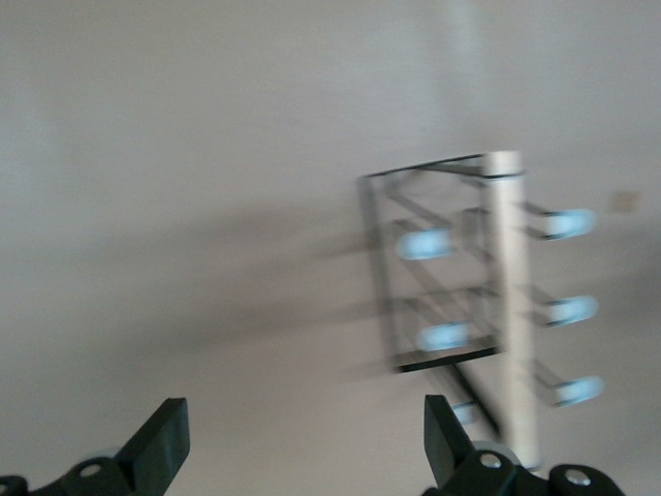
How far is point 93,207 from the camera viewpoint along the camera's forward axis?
40.6 cm

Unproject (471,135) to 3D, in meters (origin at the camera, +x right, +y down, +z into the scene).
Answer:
(0.141, -0.120, 0.409)

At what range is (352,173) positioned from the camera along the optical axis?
0.41 m

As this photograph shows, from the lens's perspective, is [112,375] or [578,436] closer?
[112,375]

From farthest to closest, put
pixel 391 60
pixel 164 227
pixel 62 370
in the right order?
pixel 62 370 > pixel 164 227 > pixel 391 60

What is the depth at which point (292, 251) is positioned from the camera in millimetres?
428

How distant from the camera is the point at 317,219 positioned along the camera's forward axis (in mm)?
421

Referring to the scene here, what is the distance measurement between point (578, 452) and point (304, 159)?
0.51 m

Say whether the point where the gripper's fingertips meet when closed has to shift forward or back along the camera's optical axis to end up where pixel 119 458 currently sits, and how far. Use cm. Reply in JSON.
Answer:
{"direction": "back", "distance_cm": 5.0}

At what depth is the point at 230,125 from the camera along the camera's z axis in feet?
1.29

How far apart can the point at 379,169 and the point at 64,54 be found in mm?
318

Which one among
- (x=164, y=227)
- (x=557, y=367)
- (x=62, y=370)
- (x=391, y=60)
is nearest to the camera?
(x=391, y=60)

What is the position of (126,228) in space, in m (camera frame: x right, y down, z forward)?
(-0.215, -0.025, 0.413)

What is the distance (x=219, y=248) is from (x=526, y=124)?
0.34m

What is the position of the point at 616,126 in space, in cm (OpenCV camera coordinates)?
(29.6, -13.2, 41.5)

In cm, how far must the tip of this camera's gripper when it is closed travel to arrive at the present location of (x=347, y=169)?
28.8

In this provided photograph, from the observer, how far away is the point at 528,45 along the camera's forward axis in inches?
15.41

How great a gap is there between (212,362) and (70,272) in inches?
7.00

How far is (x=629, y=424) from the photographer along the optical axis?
50.7cm

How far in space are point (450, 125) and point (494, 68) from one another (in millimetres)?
68

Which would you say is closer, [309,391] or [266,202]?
[266,202]

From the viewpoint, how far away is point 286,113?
1.293 feet

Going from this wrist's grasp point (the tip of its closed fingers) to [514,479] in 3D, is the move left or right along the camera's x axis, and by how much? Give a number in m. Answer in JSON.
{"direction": "right", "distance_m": 0.055}

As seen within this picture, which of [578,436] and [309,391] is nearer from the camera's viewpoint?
[309,391]

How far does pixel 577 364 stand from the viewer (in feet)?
1.58

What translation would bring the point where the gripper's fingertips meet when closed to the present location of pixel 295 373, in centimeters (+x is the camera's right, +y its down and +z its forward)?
(-3.3, 7.8, 29.9)

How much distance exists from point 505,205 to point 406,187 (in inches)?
7.06
